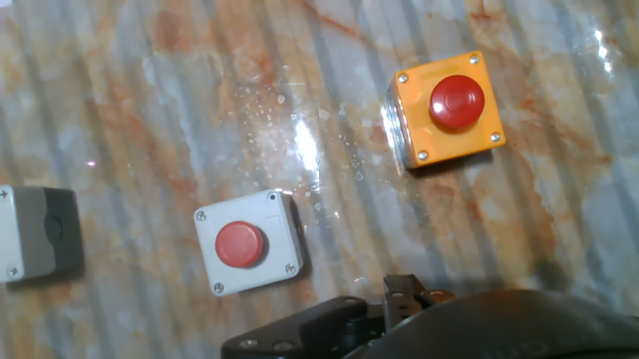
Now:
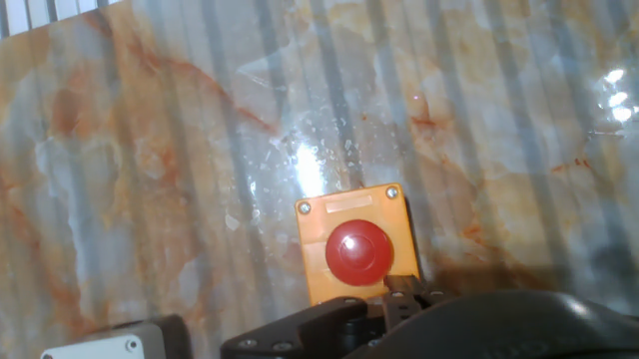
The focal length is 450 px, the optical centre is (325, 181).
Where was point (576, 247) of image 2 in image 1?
[611, 109]
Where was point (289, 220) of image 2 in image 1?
[372, 108]
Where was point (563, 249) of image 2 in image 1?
[601, 111]
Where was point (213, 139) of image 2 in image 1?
[301, 44]
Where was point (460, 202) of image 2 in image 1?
[516, 80]
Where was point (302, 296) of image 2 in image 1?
[389, 170]
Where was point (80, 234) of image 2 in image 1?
[192, 134]
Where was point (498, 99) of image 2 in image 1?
out of view
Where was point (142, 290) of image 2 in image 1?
[252, 176]
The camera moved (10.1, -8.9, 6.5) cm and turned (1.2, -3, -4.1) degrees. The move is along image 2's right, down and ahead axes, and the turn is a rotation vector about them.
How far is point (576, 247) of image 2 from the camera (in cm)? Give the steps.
Same point in image 1: (611, 109)
Lens distortion: small
Corrected for the turn = (611, 109) rotated by (-1.2, 3, 4.1) degrees = (649, 138)
Parallax in y = 138 - 247 = -109 px
Pixels from centre = 138 - 181 = -43 px
Depth = (focal length · move down - pixels from centre · move ahead) / parallax = (450 · (-8.9) - (-43) · 6.5) / (-109) = (-4005 - (-279.5)) / (-109) = -3725.5 / (-109) = 34.2 cm
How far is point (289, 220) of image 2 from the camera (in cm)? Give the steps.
Same point in image 1: (372, 108)
Lens distortion: small
Corrected for the turn = (372, 108) rotated by (-1.2, 3, 4.1) degrees = (401, 122)
Parallax in x = 401 - 289 = 112 px
Pixels from centre = 401 - 325 = 76 px
Depth = (focal length · move right - pixels from centre · move ahead) / parallax = (450 · 10.1 - 76 · 6.5) / 112 = (4545 - 494) / 112 = 4051 / 112 = 36.2 cm
